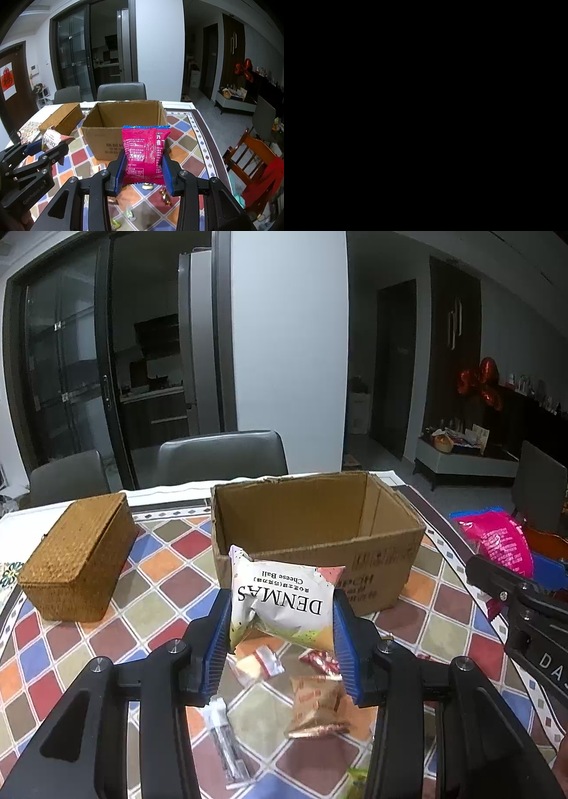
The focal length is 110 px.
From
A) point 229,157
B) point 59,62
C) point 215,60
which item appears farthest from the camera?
point 215,60

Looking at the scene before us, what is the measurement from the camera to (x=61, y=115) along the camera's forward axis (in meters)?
0.439

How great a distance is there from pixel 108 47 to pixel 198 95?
3222 mm

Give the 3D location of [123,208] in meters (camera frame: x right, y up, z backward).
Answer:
(-0.053, -0.226, -0.218)

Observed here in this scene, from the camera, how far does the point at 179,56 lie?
3.713 ft

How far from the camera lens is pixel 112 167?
80 millimetres

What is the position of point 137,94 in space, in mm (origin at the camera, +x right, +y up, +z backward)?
(-44, 192, -746)

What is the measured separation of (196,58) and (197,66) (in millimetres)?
286

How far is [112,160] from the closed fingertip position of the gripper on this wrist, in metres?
0.255

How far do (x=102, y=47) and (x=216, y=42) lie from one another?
3452mm

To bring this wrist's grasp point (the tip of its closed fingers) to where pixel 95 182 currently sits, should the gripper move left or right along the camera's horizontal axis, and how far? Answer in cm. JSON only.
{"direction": "left", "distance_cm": 3.3}

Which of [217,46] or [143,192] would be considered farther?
[217,46]

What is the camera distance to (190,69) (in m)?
3.065

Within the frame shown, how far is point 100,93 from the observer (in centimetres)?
76.4

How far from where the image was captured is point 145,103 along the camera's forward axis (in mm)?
373

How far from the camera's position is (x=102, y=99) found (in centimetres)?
77.1

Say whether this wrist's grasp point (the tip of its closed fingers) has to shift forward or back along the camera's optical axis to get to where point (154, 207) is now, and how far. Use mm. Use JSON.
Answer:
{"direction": "forward", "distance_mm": 91}

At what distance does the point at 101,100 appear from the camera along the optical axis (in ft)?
2.529

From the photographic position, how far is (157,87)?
4.629ft

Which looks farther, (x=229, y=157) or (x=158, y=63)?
(x=158, y=63)

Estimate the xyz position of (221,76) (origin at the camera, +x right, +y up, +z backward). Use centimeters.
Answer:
(168.5, 99.9, -179.2)

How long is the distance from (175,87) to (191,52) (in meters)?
2.878

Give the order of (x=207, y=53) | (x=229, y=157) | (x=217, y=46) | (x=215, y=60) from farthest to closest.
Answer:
(x=207, y=53) → (x=215, y=60) → (x=217, y=46) → (x=229, y=157)

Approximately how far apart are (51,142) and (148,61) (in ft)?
4.462

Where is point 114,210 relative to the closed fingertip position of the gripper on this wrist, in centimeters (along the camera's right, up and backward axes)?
(-7.8, -19.5, -8.1)

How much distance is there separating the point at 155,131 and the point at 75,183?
0.289 feet

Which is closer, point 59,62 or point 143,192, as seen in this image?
point 143,192
